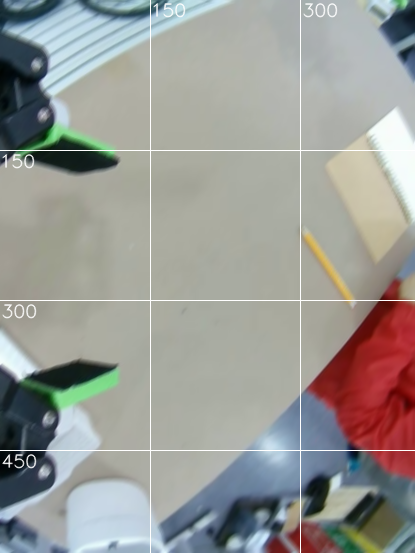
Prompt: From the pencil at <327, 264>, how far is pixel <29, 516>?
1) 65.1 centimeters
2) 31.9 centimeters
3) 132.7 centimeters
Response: 1) 65.1 centimeters

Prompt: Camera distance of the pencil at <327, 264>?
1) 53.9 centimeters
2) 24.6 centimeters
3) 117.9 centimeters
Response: 1) 53.9 centimeters

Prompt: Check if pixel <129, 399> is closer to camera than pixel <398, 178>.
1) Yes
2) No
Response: 1) Yes

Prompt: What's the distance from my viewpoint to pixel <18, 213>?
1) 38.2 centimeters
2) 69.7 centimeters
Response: 1) 38.2 centimeters

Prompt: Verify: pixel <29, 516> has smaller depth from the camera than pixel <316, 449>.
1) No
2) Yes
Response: 2) Yes

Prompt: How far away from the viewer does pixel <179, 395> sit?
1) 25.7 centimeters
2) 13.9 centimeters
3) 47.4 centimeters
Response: 3) 47.4 centimeters

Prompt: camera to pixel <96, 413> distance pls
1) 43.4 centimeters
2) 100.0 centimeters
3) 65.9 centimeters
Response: 1) 43.4 centimeters

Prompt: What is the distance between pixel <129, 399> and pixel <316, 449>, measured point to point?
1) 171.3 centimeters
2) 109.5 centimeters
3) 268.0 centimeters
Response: 1) 171.3 centimeters

